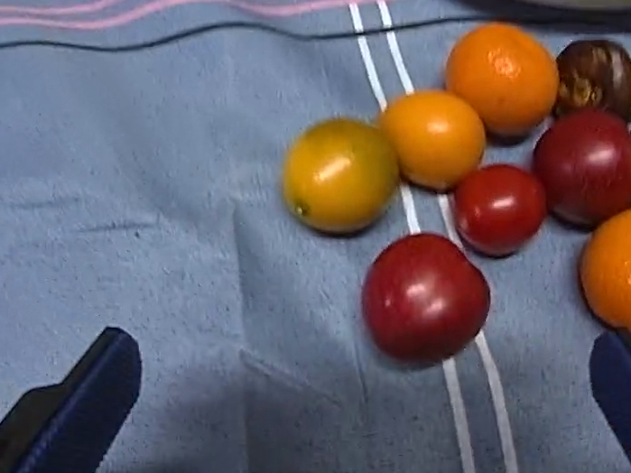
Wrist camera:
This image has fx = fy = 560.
Which way does the dark red round fruit near (425, 301) need to move, left or right, to be horizontally centred in the photo?
Answer: Left.
Is the width of the dark red round fruit near (425, 301) smaller than 0.8 inches?
Answer: No.
